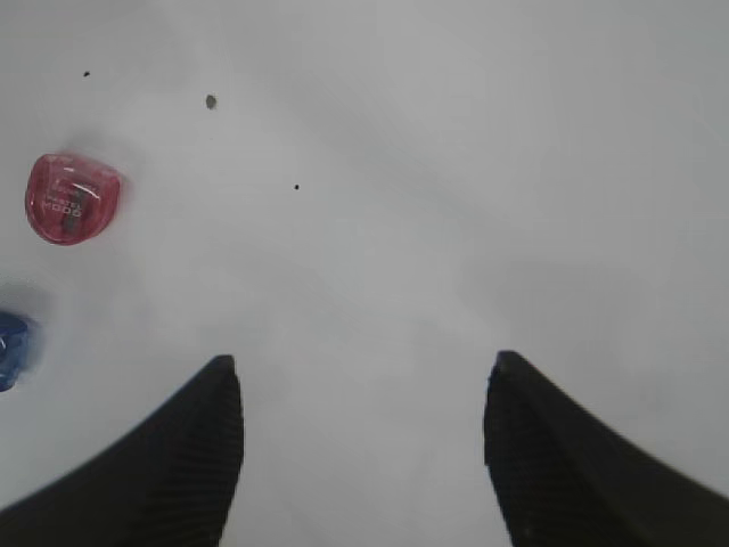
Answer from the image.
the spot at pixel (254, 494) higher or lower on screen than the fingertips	Lower
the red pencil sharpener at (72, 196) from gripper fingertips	202 mm
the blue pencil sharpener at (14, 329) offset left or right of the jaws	Left 168 mm
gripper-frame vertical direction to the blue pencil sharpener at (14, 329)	Down
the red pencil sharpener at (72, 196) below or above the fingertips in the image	Above
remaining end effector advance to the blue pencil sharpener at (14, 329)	141 mm
